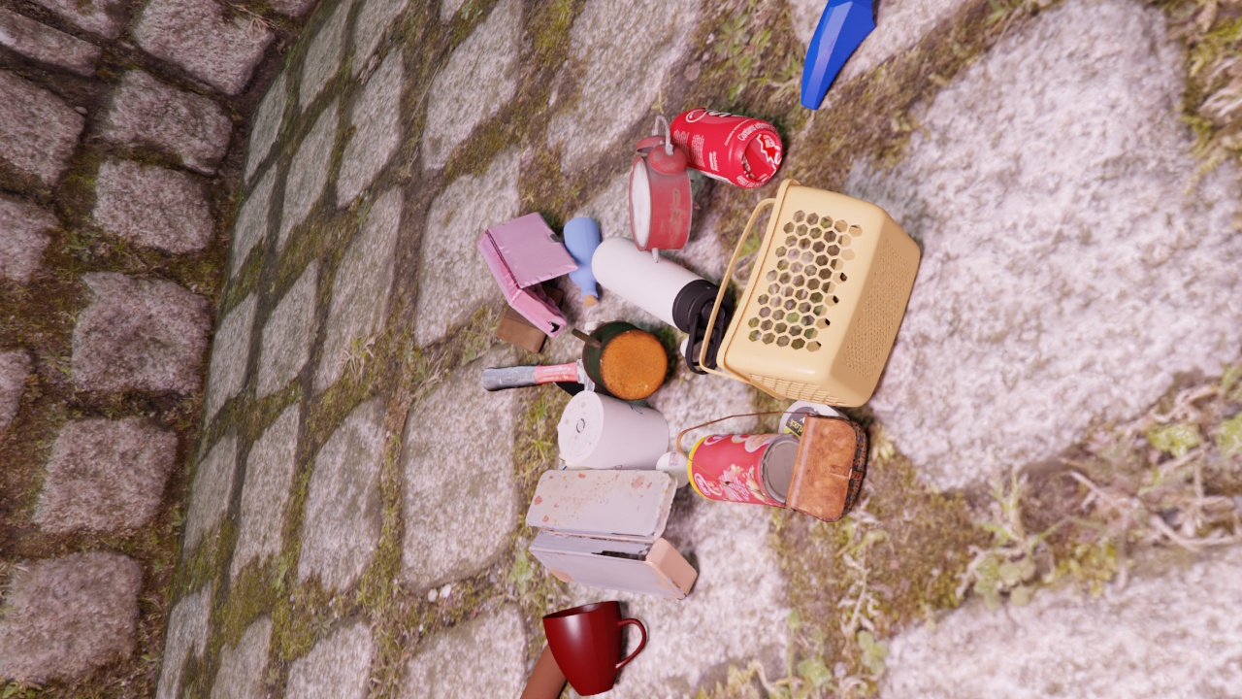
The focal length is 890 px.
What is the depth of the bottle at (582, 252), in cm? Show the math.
Edge pixels: (579, 216), (591, 306)
True size ≈ 12.2 cm
Apparent size = sqrt((591 - 579)^2 + (306 - 216)^2) = 91 px
Distance = focal length * true size / apparent size = 890 * 12.2 / 91 = 119.3 cm
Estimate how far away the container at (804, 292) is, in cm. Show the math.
Edge pixels: (845, 194), (777, 397)
True size ≈ 19.9 cm
Apparent size = sqrt((845 - 777)^2 + (397 - 194)^2) = 214 px
Distance = focal length * true size / apparent size = 890 * 19.9 / 214 = 82.8 cm
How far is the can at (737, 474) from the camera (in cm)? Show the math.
Edge pixels: (688, 470), (793, 470)
True size ≈ 10.0 cm
Apparent size = 793 - 688 = 105 px
Distance = focal length * true size / apparent size = 890 * 10.0 / 105 = 84.8 cm
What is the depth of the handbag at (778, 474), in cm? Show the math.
Edge pixels: (693, 445), (864, 478)
True size ≈ 14.8 cm
Apparent size = sqrt((864 - 693)^2 + (478 - 445)^2) = 174 px
Distance = focal length * true size / apparent size = 890 * 14.8 / 174 = 75.7 cm
